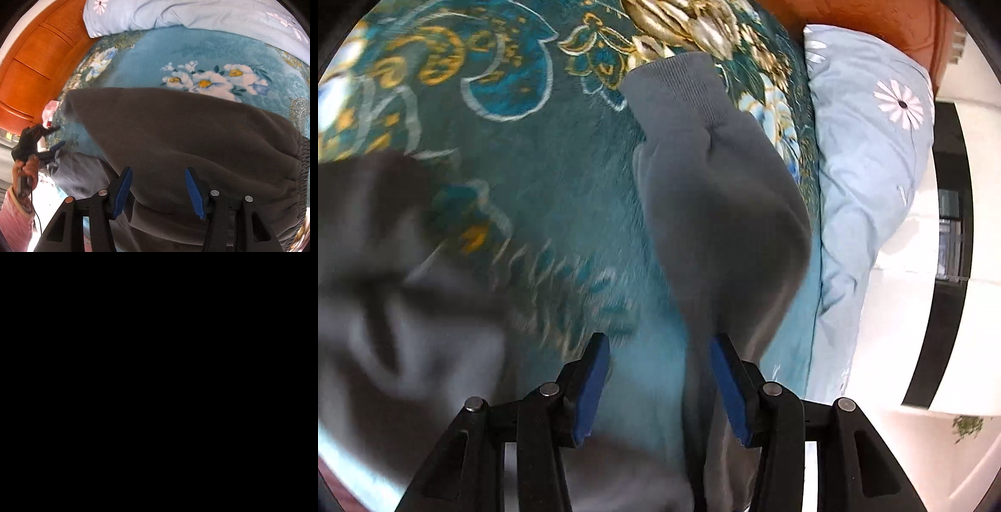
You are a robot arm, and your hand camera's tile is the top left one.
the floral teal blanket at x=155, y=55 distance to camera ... 31 centimetres
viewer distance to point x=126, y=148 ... 18 centimetres
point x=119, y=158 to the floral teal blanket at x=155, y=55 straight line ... 29 centimetres
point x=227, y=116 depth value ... 16 centimetres
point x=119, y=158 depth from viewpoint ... 18 centimetres
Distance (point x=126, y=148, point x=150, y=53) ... 30 centimetres
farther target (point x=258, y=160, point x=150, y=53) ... point x=150, y=53
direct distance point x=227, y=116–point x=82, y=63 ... 82 centimetres
